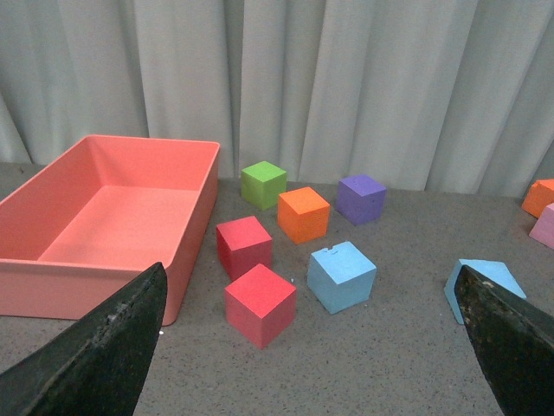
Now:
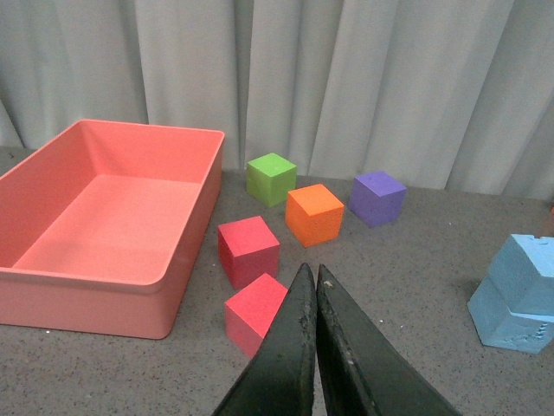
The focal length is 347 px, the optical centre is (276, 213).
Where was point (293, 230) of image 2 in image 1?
[285, 230]
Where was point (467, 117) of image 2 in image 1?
[439, 123]
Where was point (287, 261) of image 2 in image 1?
[280, 256]
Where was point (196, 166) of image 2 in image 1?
[194, 175]
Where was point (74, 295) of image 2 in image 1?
[92, 285]
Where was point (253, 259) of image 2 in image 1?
[248, 253]
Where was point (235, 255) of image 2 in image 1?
[232, 249]
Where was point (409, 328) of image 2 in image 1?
[390, 310]
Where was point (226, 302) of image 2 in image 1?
[226, 288]
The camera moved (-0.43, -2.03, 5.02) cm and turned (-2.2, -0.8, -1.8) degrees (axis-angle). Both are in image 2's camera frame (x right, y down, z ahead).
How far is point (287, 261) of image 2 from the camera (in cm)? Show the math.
Match in image 1: (280, 256)
Lens distortion: small
Corrected for the turn = (280, 256) rotated by (2.2, 0.8, 1.8) degrees = (284, 243)
Parallax in y = 243 - 261 = -18 px
Pixels from centre = 243 - 213 = 30 px
Depth = (focal length * move down - pixels from centre * move ahead) / parallax = (347 * (-2.03) - 30 * 5.02) / (-18) = (-704.41 - 150.6) / (-18) = -855.01 / (-18) = 47.5 cm
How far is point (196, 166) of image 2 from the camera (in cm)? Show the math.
Match in image 1: (194, 175)
Lens distortion: small
Corrected for the turn = (194, 175) rotated by (2.2, 0.8, 1.8) degrees = (200, 159)
Parallax in y = 159 - 166 = -7 px, too small to triangulate
Depth ≈ 60.2 cm
